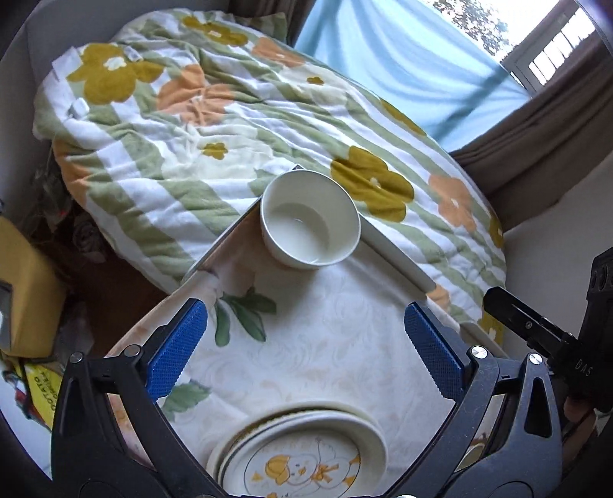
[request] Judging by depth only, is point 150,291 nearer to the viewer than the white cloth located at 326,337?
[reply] no
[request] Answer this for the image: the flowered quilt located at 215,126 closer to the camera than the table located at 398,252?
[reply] no
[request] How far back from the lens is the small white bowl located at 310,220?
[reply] 29.6 centimetres, roughly.
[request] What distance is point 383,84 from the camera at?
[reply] 102.3 centimetres, roughly.
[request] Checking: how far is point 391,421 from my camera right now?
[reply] Approximately 22.3 centimetres.
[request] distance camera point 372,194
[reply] I'd estimate 64.2 centimetres.
